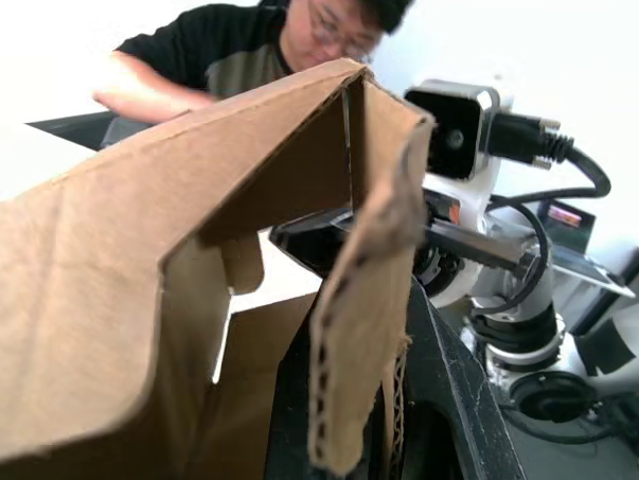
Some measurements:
1. Relative to the spot at (x=406, y=223), how far back does the spot at (x=236, y=18) sit?
a: 32.1 centimeters
b: 78.5 centimeters
c: 20.5 centimeters
d: 50.2 centimeters
b
2. How far off is the spot at (x=298, y=380) from whoever took this picture?
a: 6.6 centimeters
b: 16.6 centimeters
c: 10.5 centimeters
d: 26.4 centimeters
a
3. From the viewpoint of this shot, is the spot at (x=549, y=355) under 70 centimeters away?
a: Yes
b: No
a
4. Tell me which of the spot at (x=441, y=185) and the spot at (x=529, y=122) sits nearer to the lens.
a: the spot at (x=529, y=122)
b: the spot at (x=441, y=185)
a
5. Checking: how far is the spot at (x=194, y=95) from my camera right now?
a: 15.4 centimeters
b: 27.3 centimeters
c: 85.6 centimeters
d: 48.3 centimeters
c
6. Could you work out the distance between the spot at (x=441, y=185) and the spot at (x=194, y=95)?
a: 77.3 centimeters
b: 237.8 centimeters
c: 417.0 centimeters
d: 135.6 centimeters
a
